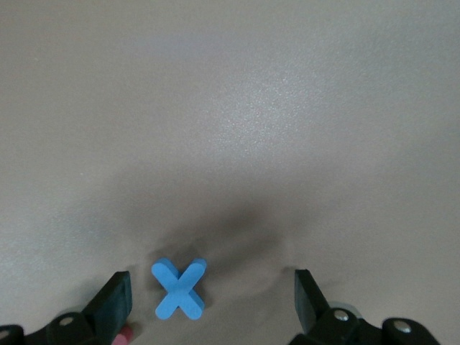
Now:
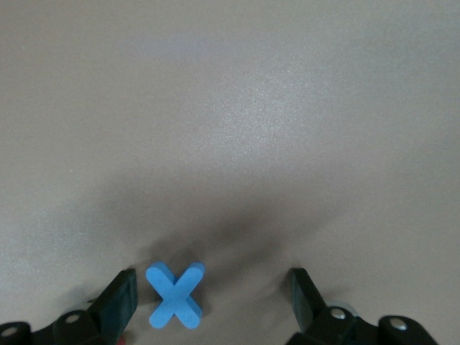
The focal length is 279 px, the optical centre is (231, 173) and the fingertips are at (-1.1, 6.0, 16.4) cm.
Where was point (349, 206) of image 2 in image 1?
[341, 206]
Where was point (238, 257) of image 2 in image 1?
[237, 253]
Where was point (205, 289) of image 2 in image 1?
[207, 283]
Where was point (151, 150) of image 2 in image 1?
[156, 154]
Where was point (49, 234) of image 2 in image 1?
[61, 233]
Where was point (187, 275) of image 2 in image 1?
[189, 271]
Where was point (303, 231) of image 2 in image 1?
[298, 229]
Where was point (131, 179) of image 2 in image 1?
[137, 181]
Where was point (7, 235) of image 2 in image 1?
[23, 233]
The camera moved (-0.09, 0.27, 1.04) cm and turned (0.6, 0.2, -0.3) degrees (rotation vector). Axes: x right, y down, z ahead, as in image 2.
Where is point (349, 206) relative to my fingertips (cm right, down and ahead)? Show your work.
Same point in image 1: (341, 206)
Lens distortion: small
Corrected for the turn = (341, 206) rotated by (-0.6, -0.2, 0.3) degrees = (340, 209)
Disparity in x = 340 - 349 = -9 px, too small to triangulate
Depth by eye: about 14.4 cm
Right of the camera = (x - centre x) * depth / focal length = (349 - 231) * 14.4 / 279 = 6.1 cm
Down from the camera = (y - centre y) * depth / focal length = (206 - 173) * 14.4 / 279 = 1.7 cm
Offset = (right, down, depth) - fingertips = (6.1, 1.7, 14.4) - (-1.1, 6.0, 16.4) = (7.2, -4.3, -2.0) cm
If I closed now, would that point be between the fingertips? no
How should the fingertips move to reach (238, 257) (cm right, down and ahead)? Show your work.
Same point in image 1: (237, 253)
Lens distortion: small
Corrected for the turn = (237, 253) rotated by (-0.6, -0.2, 0.3) degrees = (236, 256)
Disparity in x = 236 - 238 = -2 px, too small to triangulate
Depth by eye: about 14.6 cm
Right of the camera = (x - centre x) * depth / focal length = (238 - 231) * 14.6 / 279 = 0.4 cm
Down from the camera = (y - centre y) * depth / focal length = (257 - 173) * 14.6 / 279 = 4.4 cm
Offset = (right, down, depth) - fingertips = (0.4, 4.4, 14.6) - (-1.1, 6.0, 16.4) = (1.5, -1.6, -1.8) cm
If I closed now, would that point be between the fingertips? maybe
